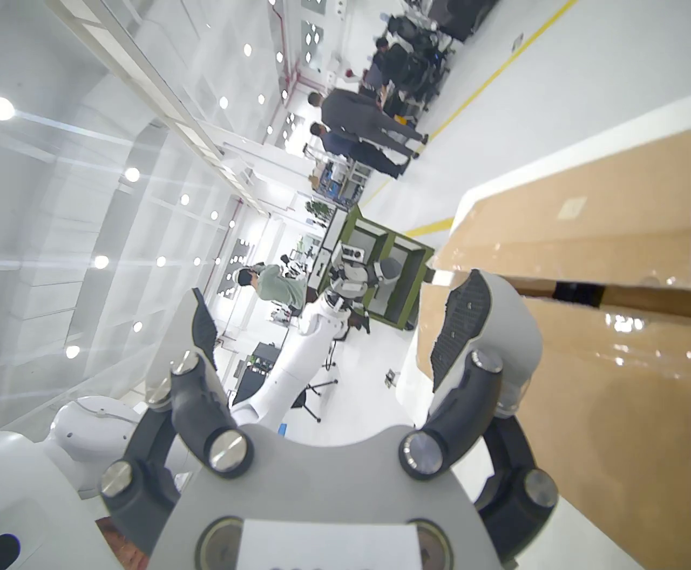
Check whether the distance from the camera to pixel (575, 30) is below 400 cm. Yes or no?
=> Yes.
Checking: how far is pixel (300, 355) from my camera right now, in cm?
=> Roughly 54 cm.
Please tell me the depth of pixel (294, 291) as seen from the camera. (Unit: cm)
=> Roughly 269 cm.
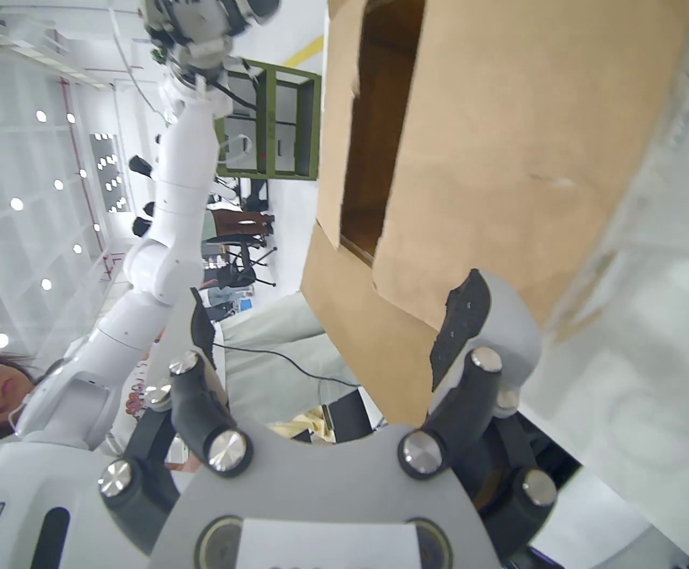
Check whether the distance from the camera to pixel (485, 342) is below 19 cm. Yes or no?
=> Yes.
Checking: how far is pixel (190, 148) from my camera right now, in cm?
=> Roughly 39 cm.
Please tell me the depth of pixel (561, 356) as seen from the camera. (Unit: cm)
=> Roughly 27 cm.
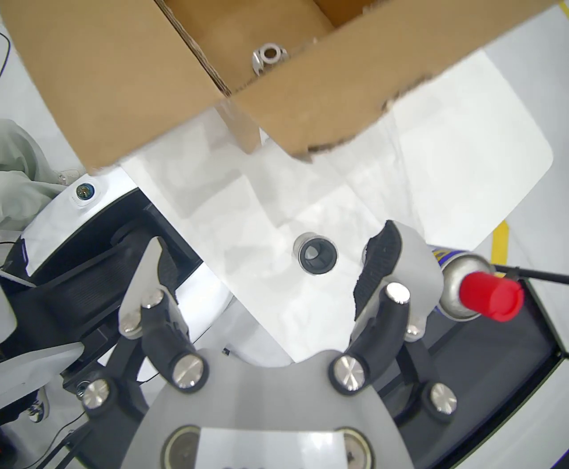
Check whether the distance from the camera to pixel (217, 359) is below 10 cm. Yes or no?
=> Yes.
Checking: how far is pixel (349, 277) from my camera right now, in cm?
=> Roughly 34 cm.
Please tell me the depth of pixel (304, 264) as seen from the camera. (Unit: cm)
=> Roughly 27 cm.
